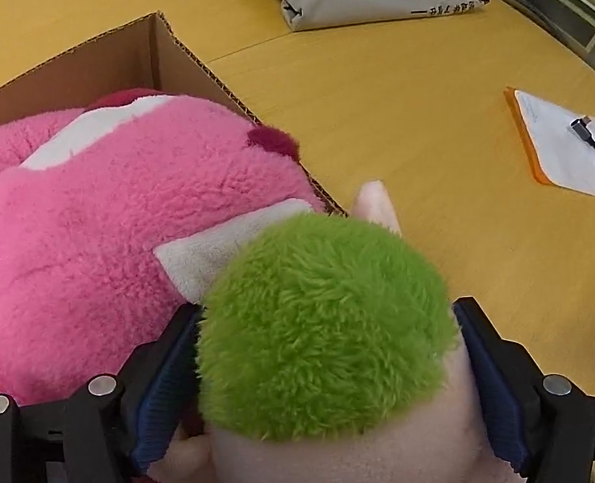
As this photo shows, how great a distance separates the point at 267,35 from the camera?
1.090 feet

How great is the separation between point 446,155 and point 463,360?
0.24m

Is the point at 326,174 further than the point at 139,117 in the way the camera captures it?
Yes

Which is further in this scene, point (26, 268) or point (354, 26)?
point (354, 26)

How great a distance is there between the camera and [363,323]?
0.07 meters

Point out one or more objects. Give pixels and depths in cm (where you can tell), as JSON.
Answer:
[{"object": "brown cardboard box", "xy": [178, 63], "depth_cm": 18.8}, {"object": "pink plush bear", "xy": [61, 232]}]

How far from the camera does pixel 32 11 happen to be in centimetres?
32.5

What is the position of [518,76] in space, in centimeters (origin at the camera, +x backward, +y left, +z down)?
(-36.9, -24.7, -18.1)

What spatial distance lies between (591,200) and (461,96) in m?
0.16

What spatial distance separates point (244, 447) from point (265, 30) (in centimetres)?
35.7

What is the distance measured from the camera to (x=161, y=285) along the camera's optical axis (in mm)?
100

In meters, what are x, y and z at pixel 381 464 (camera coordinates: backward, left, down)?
(-0.064, -0.014, 0.042)

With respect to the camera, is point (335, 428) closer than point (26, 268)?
Yes

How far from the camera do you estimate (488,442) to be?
0.07 metres

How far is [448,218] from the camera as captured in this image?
0.26 meters

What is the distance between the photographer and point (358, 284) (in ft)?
0.23

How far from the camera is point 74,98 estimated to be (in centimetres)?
19.5
